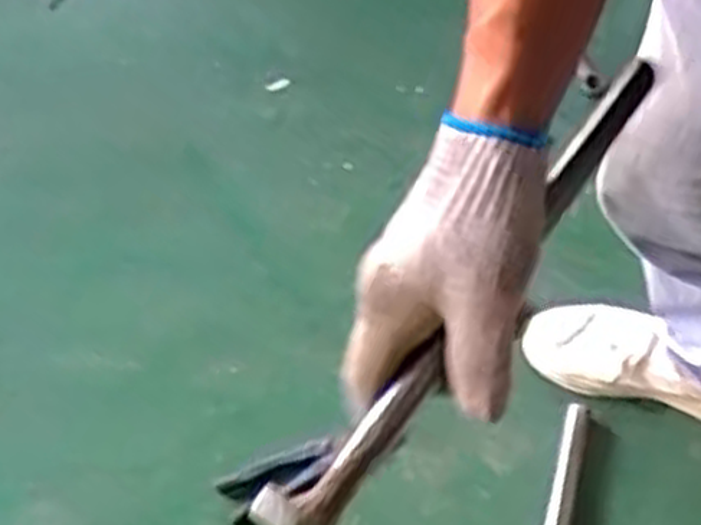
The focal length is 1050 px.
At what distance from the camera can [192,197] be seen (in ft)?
4.573

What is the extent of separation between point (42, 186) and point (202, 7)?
0.357 m

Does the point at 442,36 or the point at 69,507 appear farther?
the point at 442,36

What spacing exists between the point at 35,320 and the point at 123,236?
0.157 m

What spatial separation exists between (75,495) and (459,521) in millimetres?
448

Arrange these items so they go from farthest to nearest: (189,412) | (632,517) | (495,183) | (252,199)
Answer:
1. (252,199)
2. (189,412)
3. (632,517)
4. (495,183)

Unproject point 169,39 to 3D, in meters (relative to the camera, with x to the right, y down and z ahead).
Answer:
(-0.260, -0.320, 1.503)

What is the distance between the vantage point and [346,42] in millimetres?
1517

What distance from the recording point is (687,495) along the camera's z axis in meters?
1.179

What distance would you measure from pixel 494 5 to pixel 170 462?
884 mm

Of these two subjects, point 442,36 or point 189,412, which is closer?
point 189,412

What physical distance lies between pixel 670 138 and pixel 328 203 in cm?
67.4

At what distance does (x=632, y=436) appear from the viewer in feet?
3.858

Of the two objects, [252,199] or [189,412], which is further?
[252,199]

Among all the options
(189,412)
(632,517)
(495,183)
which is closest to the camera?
(495,183)

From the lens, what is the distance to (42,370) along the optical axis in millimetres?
1280

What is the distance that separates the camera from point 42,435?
48.75 inches

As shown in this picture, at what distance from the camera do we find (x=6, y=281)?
136.6 centimetres

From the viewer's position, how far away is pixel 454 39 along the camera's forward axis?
1502mm

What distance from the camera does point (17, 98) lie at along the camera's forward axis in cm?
148.9

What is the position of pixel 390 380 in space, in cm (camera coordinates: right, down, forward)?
(1.9, 5.6, 50.0)

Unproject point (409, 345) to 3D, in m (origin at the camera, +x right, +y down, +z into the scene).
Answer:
(0.028, 0.039, 0.491)

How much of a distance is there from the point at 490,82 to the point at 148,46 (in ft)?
3.639
